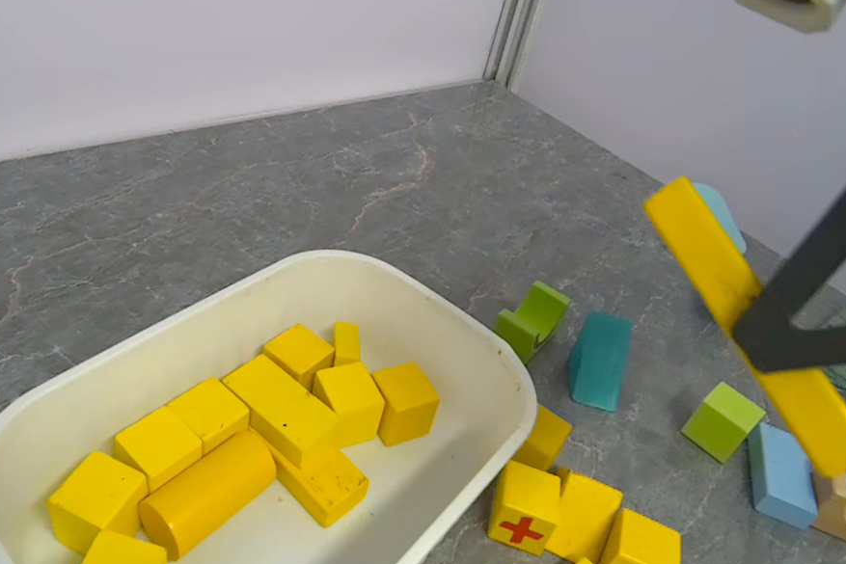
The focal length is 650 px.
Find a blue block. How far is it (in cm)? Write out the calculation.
Position in the image: (777, 460)
Edges: (773, 426), (789, 524)
Span in the image = sqrt((789 - 773)**2 + (524 - 426)**2) = 99 px
True span ~ 5.9 cm
Distance = focal length * true span / span in the image = 650 * 5.9 / 99 = 38.7 cm
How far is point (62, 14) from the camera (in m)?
0.520
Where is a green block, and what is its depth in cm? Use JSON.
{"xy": [720, 427], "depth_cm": 40.0}
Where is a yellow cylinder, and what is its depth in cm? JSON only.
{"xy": [204, 496], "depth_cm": 29.8}
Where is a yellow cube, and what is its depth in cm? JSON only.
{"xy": [102, 492], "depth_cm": 28.6}
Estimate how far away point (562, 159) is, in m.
0.697
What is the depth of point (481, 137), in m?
0.701
